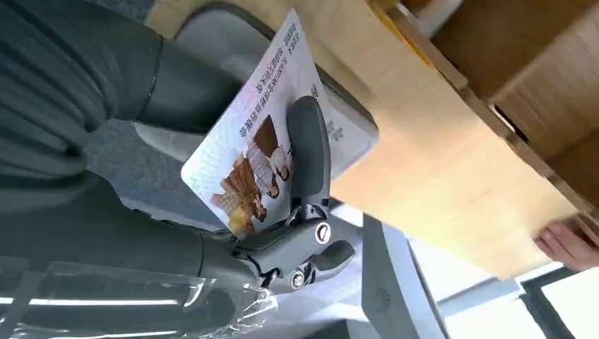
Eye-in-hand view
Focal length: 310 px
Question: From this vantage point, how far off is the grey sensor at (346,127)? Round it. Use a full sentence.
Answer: The distance from the camera to the grey sensor at (346,127) is 17 centimetres.

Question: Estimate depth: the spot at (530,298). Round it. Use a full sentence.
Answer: In camera coordinates, the spot at (530,298) has a depth of 260 centimetres.

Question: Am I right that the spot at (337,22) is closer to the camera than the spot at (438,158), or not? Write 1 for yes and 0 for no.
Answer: 1

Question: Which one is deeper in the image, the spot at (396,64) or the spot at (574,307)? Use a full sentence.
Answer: Comparing the spot at (574,307) with the spot at (396,64), the object at greater depth is the spot at (574,307).

